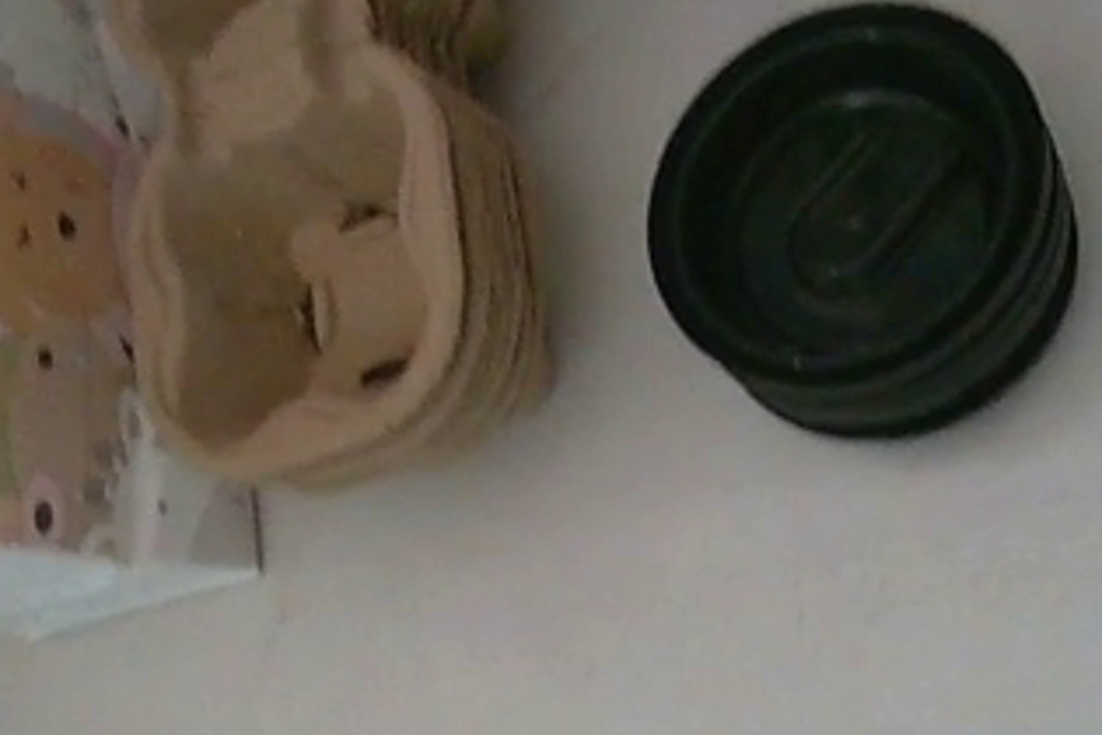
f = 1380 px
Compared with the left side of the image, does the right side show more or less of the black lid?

more

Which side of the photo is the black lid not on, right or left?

left

